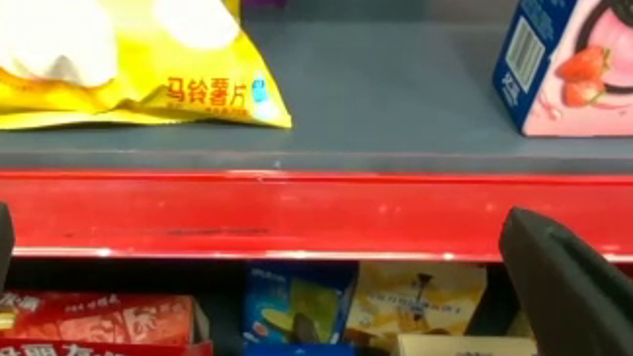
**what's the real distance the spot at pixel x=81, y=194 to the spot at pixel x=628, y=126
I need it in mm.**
250

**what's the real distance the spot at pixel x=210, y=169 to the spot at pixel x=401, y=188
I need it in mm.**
86

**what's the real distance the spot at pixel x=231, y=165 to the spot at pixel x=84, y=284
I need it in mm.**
363

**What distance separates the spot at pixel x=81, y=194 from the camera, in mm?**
275

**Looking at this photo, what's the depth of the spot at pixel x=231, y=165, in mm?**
285

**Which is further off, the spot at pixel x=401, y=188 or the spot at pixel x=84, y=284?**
spot at pixel x=84, y=284

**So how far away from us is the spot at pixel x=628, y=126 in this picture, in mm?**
319

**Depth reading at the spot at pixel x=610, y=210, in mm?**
311

